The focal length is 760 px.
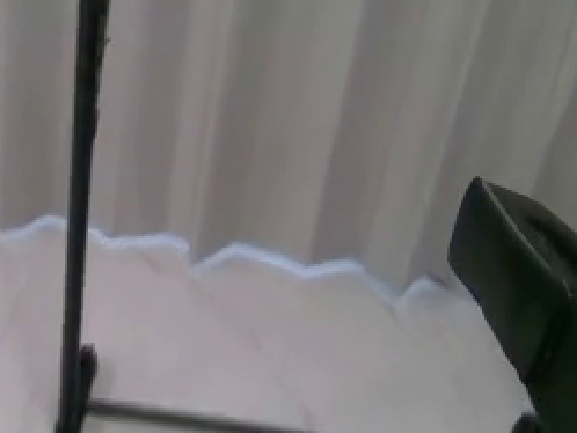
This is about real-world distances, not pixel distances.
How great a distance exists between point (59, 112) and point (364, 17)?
0.605 meters

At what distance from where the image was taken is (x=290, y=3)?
4.649ft

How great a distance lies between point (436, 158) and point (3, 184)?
850 millimetres

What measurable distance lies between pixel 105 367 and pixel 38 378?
0.119 metres

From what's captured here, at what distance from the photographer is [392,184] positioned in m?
1.579

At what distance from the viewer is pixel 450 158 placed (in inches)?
60.19

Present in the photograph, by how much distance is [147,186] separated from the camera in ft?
5.101

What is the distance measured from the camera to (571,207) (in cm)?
161.4

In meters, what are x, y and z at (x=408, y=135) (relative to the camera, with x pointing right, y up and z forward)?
(0.218, 0.154, 1.532)

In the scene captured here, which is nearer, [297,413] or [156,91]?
[297,413]

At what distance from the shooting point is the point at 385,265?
1.636 m

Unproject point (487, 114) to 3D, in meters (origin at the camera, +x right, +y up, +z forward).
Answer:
(0.353, 0.188, 1.516)

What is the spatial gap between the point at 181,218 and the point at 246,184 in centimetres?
15.2

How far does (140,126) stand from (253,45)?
27.1 cm

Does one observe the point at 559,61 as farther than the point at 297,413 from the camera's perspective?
Yes

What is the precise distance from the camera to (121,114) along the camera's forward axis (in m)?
1.468

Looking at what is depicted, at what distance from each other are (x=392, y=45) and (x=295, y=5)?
0.192m

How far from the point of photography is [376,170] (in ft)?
5.198

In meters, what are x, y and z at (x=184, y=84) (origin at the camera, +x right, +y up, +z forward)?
(-0.205, 0.259, 1.473)

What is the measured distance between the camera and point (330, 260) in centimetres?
165.6
